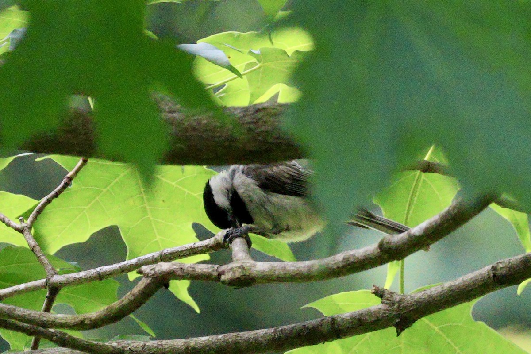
the thin twig at [55, 191] z distance from camera	16.2 in
camera range to the sunlit leaf at [128, 209]	18.1 in
